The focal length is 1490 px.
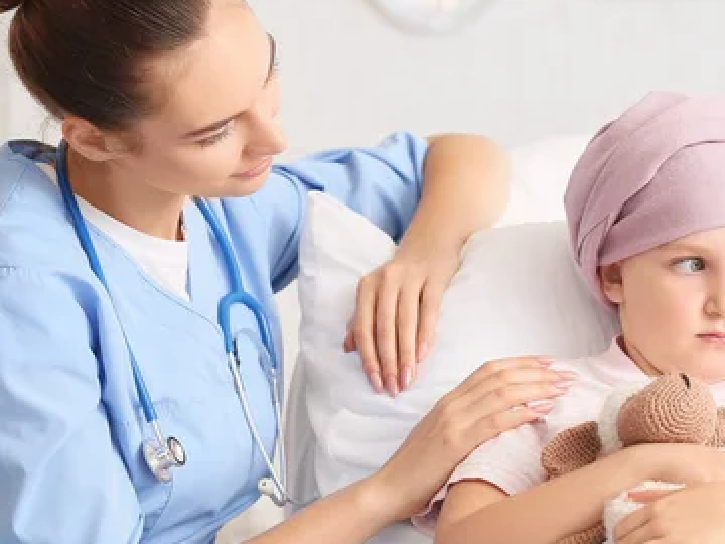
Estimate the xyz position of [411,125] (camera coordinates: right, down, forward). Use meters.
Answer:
(0.10, -0.30, 3.04)

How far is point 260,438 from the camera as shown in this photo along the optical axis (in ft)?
5.01

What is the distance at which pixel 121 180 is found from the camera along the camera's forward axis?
144cm

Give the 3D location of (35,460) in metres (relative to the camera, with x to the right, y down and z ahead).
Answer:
(-0.28, 0.16, 1.28)

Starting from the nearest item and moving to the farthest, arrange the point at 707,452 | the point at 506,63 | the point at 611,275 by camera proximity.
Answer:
1. the point at 707,452
2. the point at 611,275
3. the point at 506,63

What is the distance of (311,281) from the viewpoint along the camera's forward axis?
1688mm

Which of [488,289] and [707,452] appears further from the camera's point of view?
[488,289]

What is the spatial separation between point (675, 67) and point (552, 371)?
168 cm

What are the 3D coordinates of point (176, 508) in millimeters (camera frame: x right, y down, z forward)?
(-181, 230, 1451)

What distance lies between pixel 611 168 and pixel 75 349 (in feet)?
1.87

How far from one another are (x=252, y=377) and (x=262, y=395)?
2 cm

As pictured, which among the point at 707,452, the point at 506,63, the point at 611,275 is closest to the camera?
the point at 707,452

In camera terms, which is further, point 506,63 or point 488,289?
point 506,63

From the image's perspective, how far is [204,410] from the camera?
4.83 feet

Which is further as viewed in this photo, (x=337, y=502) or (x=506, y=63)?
(x=506, y=63)

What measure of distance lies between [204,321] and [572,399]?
380 mm

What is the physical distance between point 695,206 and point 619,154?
11 centimetres

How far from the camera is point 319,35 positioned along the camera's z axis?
119 inches

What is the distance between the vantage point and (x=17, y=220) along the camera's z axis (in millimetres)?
1365

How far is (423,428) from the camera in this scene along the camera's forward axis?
1.46 metres

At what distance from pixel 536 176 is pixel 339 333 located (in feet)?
1.33

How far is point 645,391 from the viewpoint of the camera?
132 centimetres

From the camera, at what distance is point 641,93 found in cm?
304
